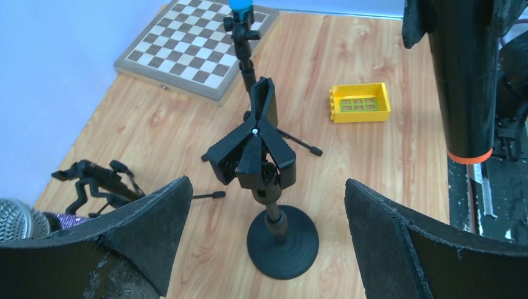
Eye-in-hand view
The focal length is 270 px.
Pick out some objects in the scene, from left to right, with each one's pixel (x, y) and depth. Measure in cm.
1. silver mesh microphone: [18, 220]; 17.3 cm
2. black tripod stand: [103, 182]; 30.8 cm
3. checkered chessboard: [187, 47]; 60.9 cm
4. black tripod stand: [240, 25]; 32.7 cm
5. black tripod stand: [282, 241]; 39.5 cm
6. yellow plastic box: [366, 102]; 51.6 cm

